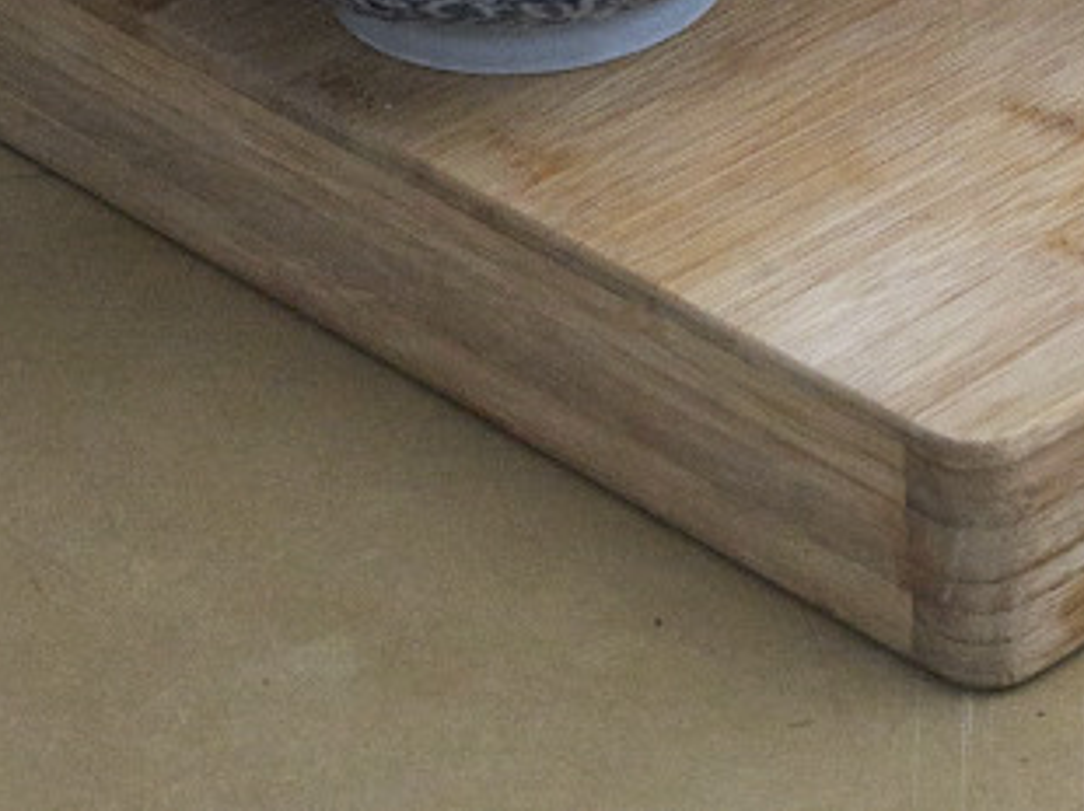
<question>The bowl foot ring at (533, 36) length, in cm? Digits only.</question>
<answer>6.7</answer>
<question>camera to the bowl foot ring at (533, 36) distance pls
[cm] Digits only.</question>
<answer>93.5</answer>
